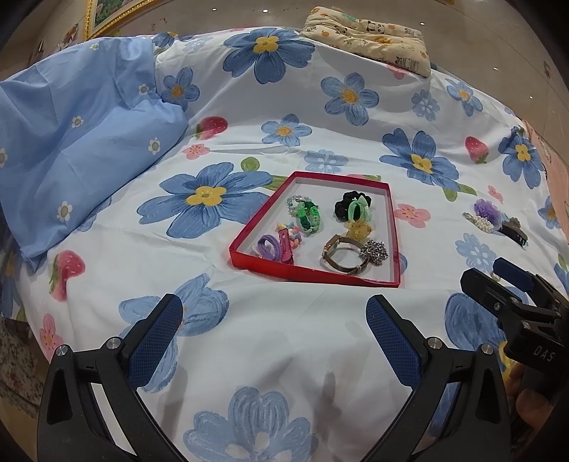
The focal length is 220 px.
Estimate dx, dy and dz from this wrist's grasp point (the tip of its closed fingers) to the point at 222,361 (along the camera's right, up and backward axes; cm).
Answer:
(-3.9, -6.3, -1.4)

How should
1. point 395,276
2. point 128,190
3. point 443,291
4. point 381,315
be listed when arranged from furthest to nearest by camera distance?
point 128,190 > point 395,276 > point 443,291 > point 381,315

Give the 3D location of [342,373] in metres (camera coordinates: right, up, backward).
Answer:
(0.052, -0.107, -0.137)

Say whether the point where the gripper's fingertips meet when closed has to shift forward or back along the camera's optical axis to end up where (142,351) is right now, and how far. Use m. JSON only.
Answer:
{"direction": "back", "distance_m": 0.066}

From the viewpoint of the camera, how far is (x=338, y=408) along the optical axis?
0.117 meters

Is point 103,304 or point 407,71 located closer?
point 103,304

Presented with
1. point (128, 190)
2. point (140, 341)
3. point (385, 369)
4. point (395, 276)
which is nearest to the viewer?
point (140, 341)

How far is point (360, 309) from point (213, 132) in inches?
25.79

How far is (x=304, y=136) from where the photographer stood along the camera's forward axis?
57.8 centimetres

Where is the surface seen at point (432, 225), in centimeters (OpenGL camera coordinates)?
(29.3, 1.5, -33.0)

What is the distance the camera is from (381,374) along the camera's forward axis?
13.6 cm

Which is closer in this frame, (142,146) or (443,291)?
(443,291)

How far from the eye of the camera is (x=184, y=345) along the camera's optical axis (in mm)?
153

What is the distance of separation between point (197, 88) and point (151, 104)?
17.2cm

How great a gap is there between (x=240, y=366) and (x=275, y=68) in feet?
2.267

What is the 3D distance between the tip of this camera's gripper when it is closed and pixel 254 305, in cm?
6.3

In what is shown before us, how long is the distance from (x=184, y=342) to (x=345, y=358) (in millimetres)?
132

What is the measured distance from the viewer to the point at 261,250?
0.294 m

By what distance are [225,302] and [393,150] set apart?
2.068 ft

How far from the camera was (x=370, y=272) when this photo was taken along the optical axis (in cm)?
26.0

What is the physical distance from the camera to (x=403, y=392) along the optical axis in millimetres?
118

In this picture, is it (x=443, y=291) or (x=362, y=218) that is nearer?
(x=443, y=291)

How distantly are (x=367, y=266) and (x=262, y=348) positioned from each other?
182 millimetres

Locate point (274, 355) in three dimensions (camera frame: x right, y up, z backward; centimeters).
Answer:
(0.0, -9.1, -14.7)

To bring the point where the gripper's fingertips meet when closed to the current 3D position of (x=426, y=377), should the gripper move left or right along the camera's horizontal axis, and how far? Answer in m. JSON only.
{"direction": "right", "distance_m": 0.049}

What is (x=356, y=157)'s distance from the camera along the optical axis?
1.756ft

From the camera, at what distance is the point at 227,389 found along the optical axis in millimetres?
127
